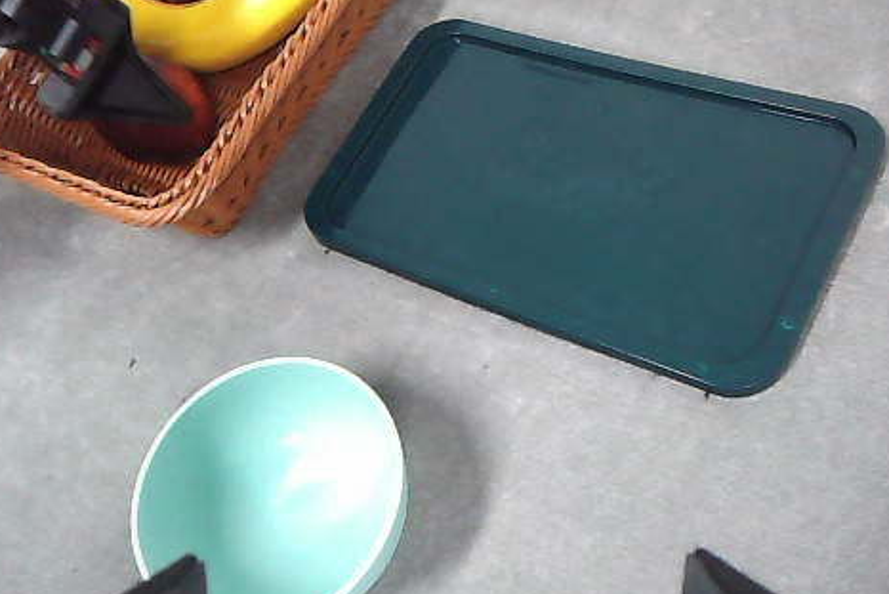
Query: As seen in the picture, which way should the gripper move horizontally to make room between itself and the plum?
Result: right
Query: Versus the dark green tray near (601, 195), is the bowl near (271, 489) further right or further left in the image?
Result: left
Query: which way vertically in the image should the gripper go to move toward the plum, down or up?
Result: up
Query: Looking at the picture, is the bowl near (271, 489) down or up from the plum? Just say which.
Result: down
